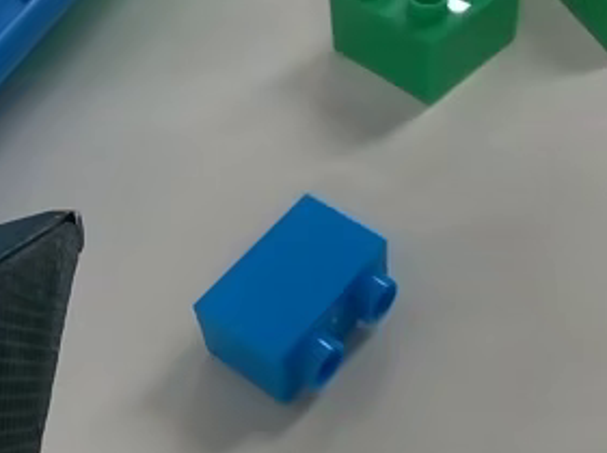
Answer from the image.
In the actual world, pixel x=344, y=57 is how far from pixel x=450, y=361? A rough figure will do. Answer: Just about 0.09 meters.
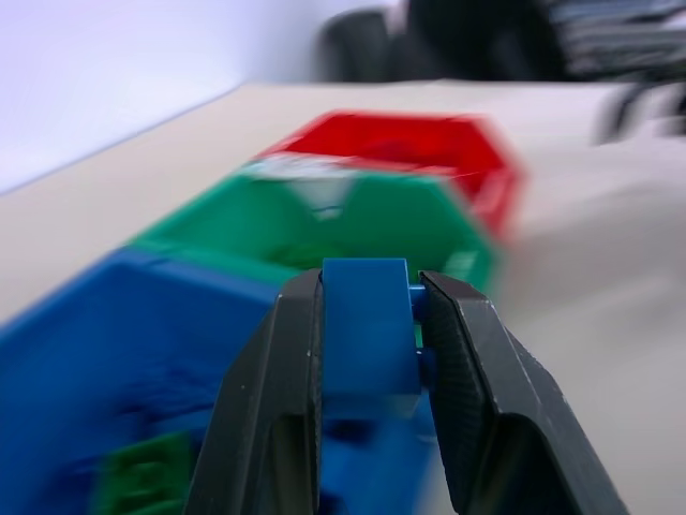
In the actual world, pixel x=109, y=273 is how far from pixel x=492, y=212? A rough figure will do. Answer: Just about 0.22 meters.
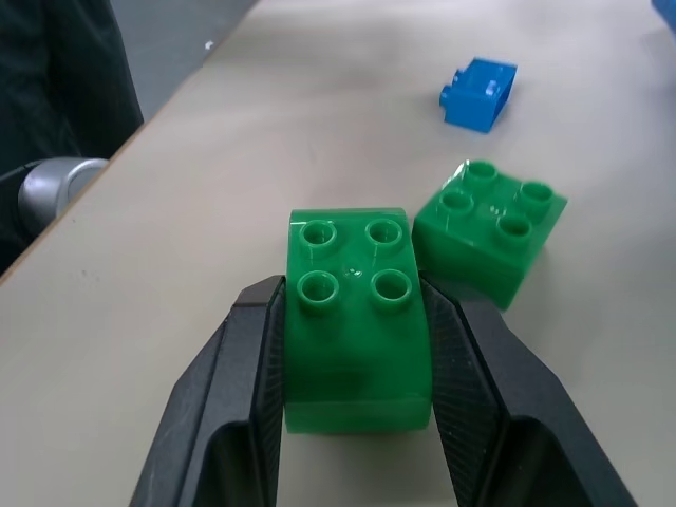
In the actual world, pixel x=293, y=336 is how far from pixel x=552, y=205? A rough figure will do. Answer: Just about 0.08 meters.
